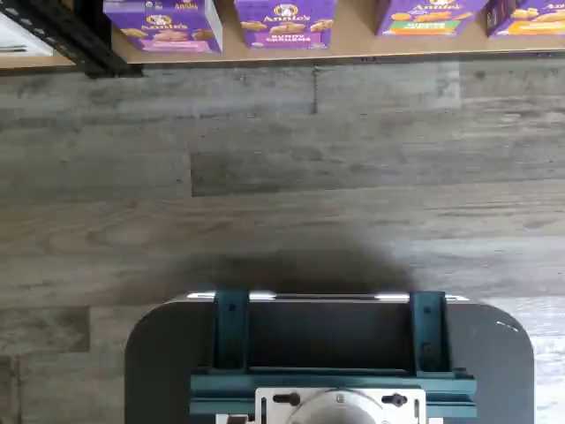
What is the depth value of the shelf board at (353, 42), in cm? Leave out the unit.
92.3
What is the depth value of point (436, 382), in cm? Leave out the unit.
59.1
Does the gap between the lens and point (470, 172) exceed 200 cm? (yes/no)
no
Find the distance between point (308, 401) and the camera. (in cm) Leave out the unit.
56.8
